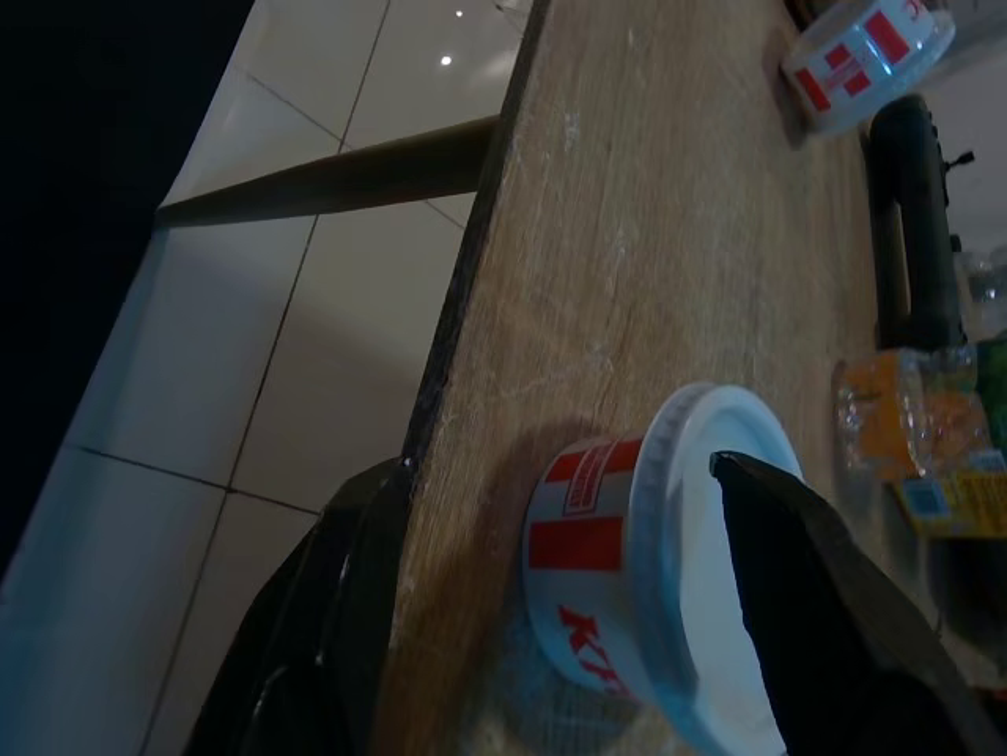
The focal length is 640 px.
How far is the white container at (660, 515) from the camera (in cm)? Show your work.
Actual span ≈ 5.4 cm
Edge pixels: (650, 702), (667, 400)
Apparent span = sqrt((667 - 650)^2 + (702 - 400)^2) = 302 px
Depth = focal length * actual span / apparent span = 640 * 5.4 / 302 = 11.4 cm
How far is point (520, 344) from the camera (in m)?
0.14
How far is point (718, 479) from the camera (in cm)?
11.1
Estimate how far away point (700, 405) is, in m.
0.12
